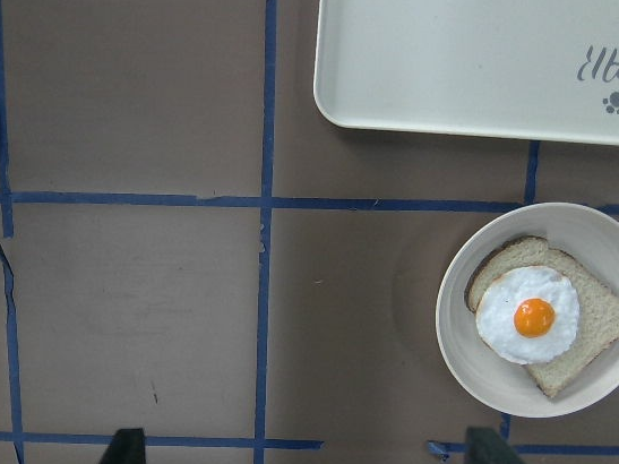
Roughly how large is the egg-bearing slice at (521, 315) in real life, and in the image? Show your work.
True size ~ 9.0 cm
Edges: (476, 315), (578, 315)
Apparent size = 578 - 476 = 102 px
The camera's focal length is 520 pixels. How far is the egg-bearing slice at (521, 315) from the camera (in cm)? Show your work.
Distance from the camera = focal length * true size / apparent size = 520 * 9.0 / 102 = 45.9 cm
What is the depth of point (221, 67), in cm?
46.3
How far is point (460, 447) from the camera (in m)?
0.517
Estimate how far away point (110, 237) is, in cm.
48.8
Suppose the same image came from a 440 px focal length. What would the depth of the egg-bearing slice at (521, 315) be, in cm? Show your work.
Distance from the camera = focal length * true size / apparent size = 440 * 9.0 / 102 = 38.8 cm
